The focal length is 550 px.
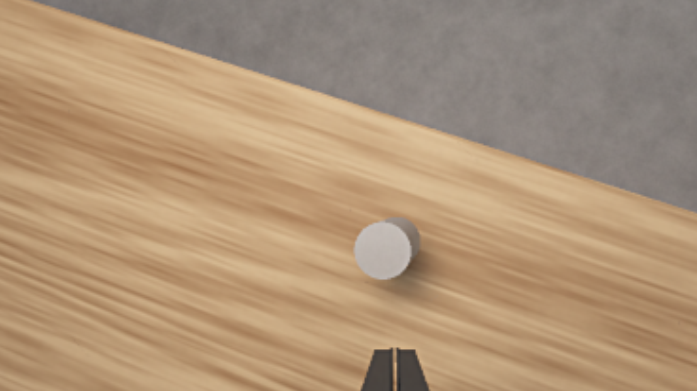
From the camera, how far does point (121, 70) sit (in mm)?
333

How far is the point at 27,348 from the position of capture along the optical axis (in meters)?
0.349

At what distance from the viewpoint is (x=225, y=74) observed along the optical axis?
12.57 inches

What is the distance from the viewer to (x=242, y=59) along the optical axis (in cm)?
113.9

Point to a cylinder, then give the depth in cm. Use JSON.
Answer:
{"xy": [388, 248], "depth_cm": 25.0}

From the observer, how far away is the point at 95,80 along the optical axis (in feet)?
1.105

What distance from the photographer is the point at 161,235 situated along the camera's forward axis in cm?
32.9

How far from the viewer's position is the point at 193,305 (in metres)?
0.325

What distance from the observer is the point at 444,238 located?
29.3cm
